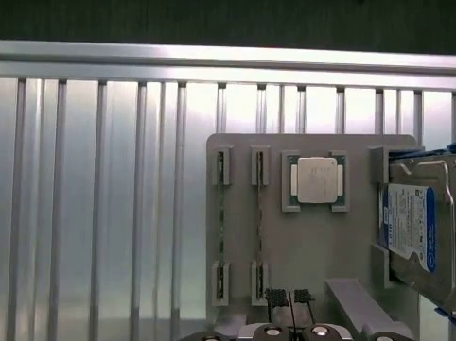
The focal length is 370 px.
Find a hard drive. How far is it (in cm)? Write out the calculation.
Pixel: (440, 196)
Endpoints: (436, 305), (443, 153)
Apparent size = √((443 - 436)² + (305 - 153)²) = 152 px
True size ≈ 10.1 cm
Distance = focal length · true size / apparent size = 370 · 10.1 / 152 = 24.6 cm
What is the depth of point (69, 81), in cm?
36.9
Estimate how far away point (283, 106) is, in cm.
37.5
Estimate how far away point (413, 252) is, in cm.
28.0
